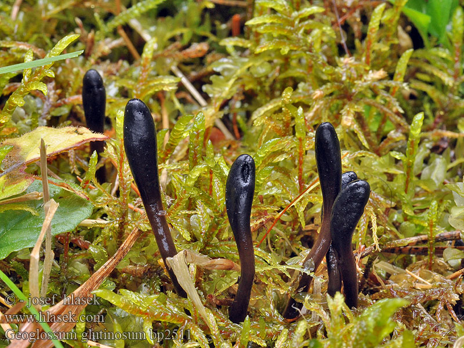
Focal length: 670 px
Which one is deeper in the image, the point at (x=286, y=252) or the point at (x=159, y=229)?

point at (x=286, y=252)

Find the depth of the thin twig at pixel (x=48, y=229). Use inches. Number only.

6.0

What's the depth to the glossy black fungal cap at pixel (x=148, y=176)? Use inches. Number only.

5.9

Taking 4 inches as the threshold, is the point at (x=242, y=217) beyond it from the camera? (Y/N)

Y

